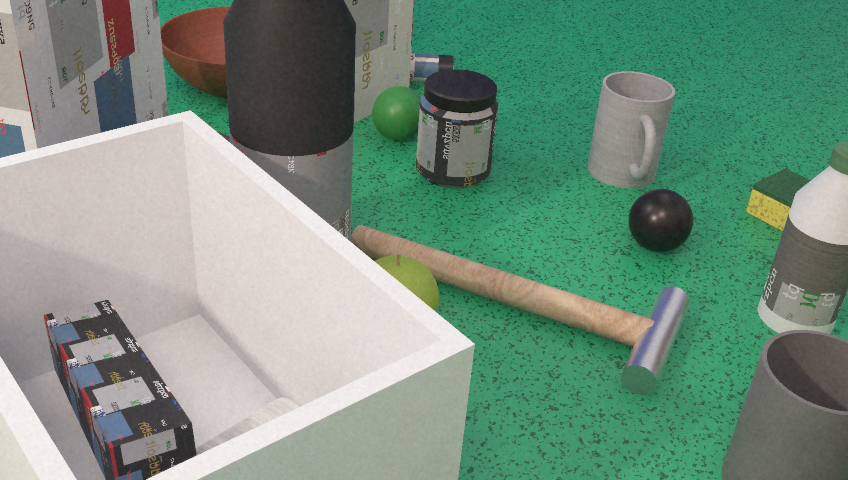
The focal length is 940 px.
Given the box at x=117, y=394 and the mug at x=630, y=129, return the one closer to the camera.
box
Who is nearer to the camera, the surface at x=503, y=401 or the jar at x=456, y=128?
surface at x=503, y=401
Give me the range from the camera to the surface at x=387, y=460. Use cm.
46.1
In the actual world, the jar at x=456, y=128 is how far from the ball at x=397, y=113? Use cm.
10.2
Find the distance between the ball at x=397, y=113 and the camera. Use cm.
95.5
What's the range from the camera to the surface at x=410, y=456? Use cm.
47.2
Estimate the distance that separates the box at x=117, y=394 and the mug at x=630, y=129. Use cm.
57.1
